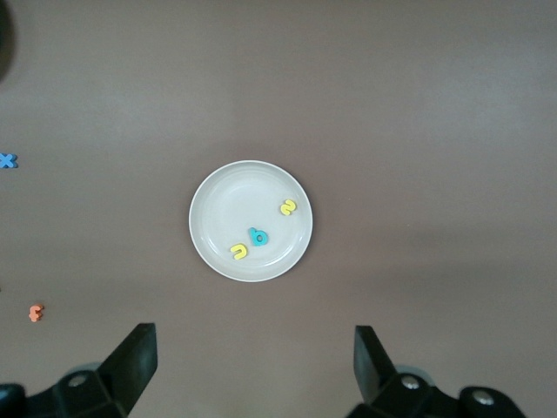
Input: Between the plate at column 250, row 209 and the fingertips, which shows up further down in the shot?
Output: the fingertips
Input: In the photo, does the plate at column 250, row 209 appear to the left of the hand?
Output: yes
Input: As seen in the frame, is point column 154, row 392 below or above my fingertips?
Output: below
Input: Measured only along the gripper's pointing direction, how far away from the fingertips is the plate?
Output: 15.6 inches
